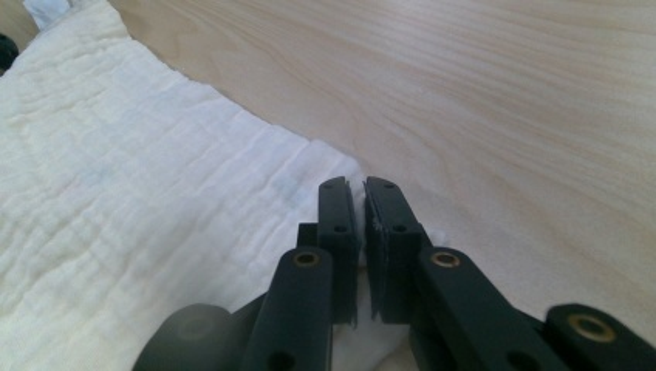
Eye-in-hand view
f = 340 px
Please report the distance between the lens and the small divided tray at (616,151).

Not in this picture.

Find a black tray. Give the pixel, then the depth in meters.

No black tray in view.

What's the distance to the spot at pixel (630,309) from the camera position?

Approximately 0.086m.

